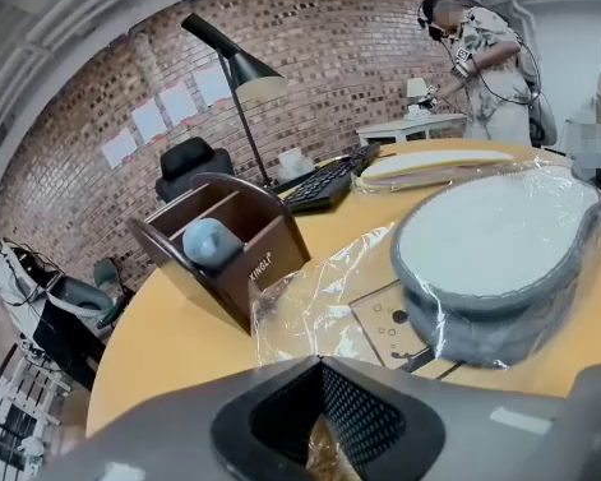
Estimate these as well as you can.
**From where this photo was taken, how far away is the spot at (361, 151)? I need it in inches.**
19.7 in.

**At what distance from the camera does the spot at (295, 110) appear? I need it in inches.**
56.3 in.

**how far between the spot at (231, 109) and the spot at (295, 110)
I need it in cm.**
49.1 cm.

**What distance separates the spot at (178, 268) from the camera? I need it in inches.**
5.2 in.

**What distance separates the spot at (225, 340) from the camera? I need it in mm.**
151 mm.

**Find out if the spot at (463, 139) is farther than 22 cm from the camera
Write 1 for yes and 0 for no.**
1

